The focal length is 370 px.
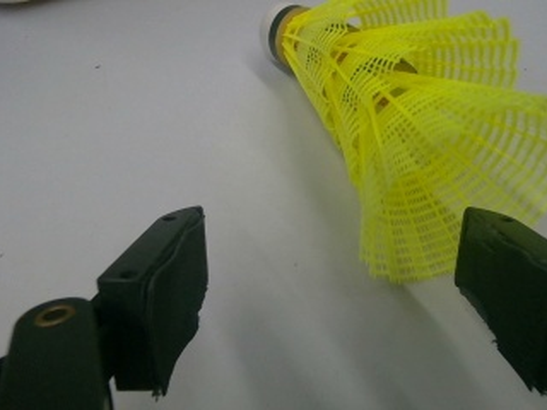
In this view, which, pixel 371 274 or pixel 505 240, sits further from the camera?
pixel 371 274

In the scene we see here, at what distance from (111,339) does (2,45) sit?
0.212 m

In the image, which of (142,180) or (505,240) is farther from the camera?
(142,180)

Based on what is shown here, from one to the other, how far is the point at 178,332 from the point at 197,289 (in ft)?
0.043

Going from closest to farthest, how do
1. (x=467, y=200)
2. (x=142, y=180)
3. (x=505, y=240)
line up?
(x=505, y=240) → (x=467, y=200) → (x=142, y=180)

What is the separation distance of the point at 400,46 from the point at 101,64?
0.152 meters

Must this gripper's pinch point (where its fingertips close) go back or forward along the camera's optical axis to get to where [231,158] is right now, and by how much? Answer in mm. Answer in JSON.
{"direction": "forward", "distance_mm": 40}

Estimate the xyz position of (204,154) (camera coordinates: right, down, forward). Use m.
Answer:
(-0.028, -0.021, 0.154)

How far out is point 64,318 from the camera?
6.3cm

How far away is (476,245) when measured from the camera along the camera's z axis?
0.272ft

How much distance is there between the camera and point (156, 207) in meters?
0.141

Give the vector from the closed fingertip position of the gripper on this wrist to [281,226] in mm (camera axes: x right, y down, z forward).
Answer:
(-14, 1, 21)

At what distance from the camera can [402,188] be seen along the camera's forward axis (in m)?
0.128

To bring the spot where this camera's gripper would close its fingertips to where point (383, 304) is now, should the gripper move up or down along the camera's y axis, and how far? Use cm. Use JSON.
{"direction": "down", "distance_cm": 2.5}

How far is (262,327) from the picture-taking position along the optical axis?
0.113 meters

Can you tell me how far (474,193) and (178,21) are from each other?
179 mm

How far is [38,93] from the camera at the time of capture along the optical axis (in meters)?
0.183

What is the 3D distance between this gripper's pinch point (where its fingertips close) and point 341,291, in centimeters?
2.3

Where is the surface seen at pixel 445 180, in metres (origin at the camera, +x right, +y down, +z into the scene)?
(0.061, -0.009, 0.128)

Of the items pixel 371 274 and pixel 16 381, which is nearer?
pixel 16 381

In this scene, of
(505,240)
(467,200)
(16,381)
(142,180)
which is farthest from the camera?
(142,180)

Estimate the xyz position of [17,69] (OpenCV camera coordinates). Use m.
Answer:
(-0.128, -0.068, 0.195)

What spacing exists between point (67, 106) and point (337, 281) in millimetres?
146

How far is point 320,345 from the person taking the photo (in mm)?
109

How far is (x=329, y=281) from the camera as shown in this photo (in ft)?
0.393

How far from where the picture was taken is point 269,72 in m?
0.180
